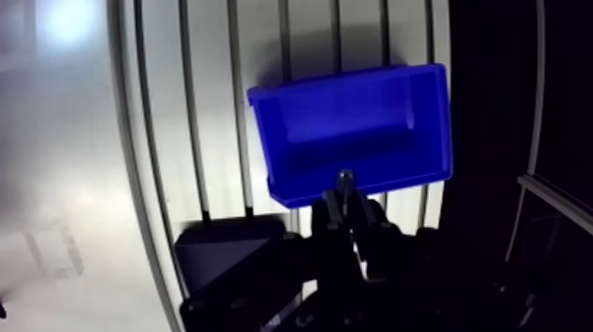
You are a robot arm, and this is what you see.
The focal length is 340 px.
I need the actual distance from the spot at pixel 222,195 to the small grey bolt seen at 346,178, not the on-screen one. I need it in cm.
21.4 centimetres
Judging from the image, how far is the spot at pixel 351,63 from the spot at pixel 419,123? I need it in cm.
9.1 centimetres
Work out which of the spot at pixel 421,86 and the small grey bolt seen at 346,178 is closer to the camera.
the small grey bolt seen at 346,178
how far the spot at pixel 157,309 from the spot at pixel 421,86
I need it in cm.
42.1 centimetres
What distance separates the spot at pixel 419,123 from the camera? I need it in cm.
32.1 centimetres
